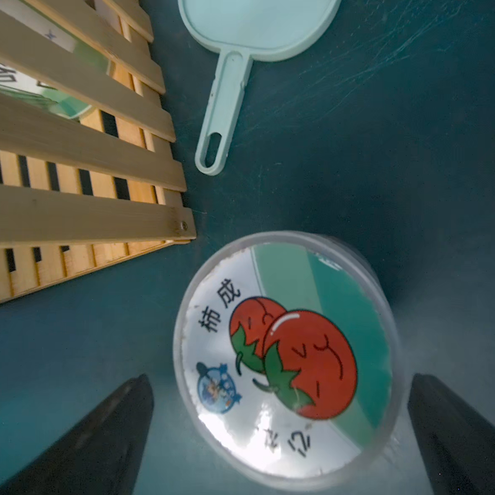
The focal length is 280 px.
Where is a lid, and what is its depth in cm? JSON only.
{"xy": [286, 351], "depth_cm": 9.8}
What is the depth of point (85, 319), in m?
0.24
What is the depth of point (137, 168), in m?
0.17
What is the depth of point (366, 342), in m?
0.09
